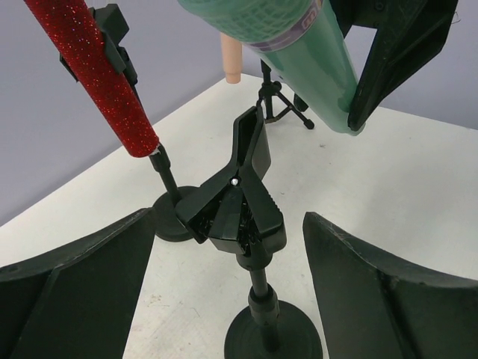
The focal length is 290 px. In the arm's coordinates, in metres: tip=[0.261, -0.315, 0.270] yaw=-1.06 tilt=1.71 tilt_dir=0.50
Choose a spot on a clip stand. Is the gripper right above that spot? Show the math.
Clip stand: at (231, 211)
Spot straight below the gripper: (227, 216)
Gap right in the picture ≈ 0.004 m
Gap up in the picture ≈ -0.007 m
Picture right, in the arm's axes = (cos(yaw), sin(yaw)) = (cos(-1.06), sin(-1.06)) = (0.489, -0.872)
Picture up, in the arm's axes = (-sin(yaw), cos(yaw)) = (0.872, 0.489)
Move = gap right × picture right + gap up × picture up = 0.004 × (0.489, -0.872) + (-0.007) × (0.872, 0.489) = (-0.004, -0.007) m
New position = tip + move = (0.261, -0.315) + (-0.004, -0.007) = (0.257, -0.322) m
Length of the move = √((-0.004)² + (-0.007)²) = 0.008 m
Lined up (within 0.02 m)? 0.008 < 0.02, so yes
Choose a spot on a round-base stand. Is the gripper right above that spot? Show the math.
Round-base stand: at (299, 338)
Spot straight below the gripper: (227, 216)
Gap right in the picture ≈ 0.043 m
Gap up in the picture ≈ 0.025 m, ignoring height (the point only appears below the landing spot because of the viewpoint)
Picture right, in the arm's axes = (cos(yaw), sin(yaw)) = (cos(-1.06), sin(-1.06)) = (0.489, -0.872)
Picture up, in the arm's axes = (-sin(yaw), cos(yaw)) = (0.872, 0.489)
Move = gap right × picture right + gap up × picture up = 0.043 × (0.489, -0.872) + 0.025 × (0.872, 0.489) = (0.043, -0.025) m
New position = tip + move = (0.261, -0.315) + (0.043, -0.025) = (0.304, -0.340) m
Length of the move = √(0.043² + (-0.025)²) = 0.050 m
Lined up (within 0.02 m)? 0.050 ≥ 0.02, so no
